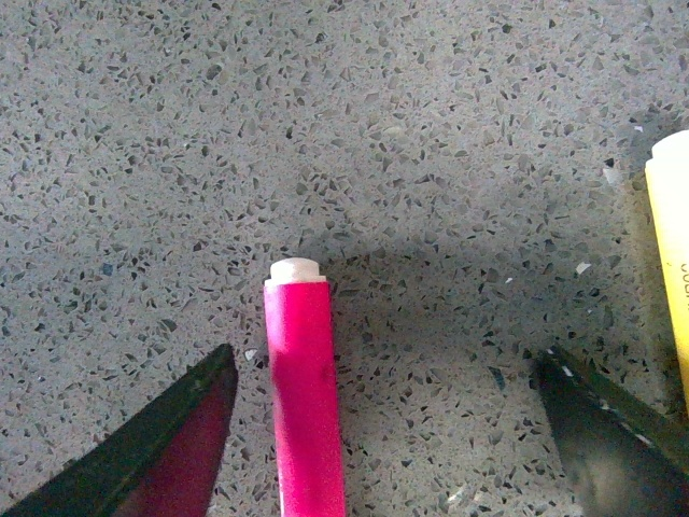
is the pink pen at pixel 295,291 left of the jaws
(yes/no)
Yes.
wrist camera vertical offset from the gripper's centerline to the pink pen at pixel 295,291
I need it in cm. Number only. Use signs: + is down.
-1.6
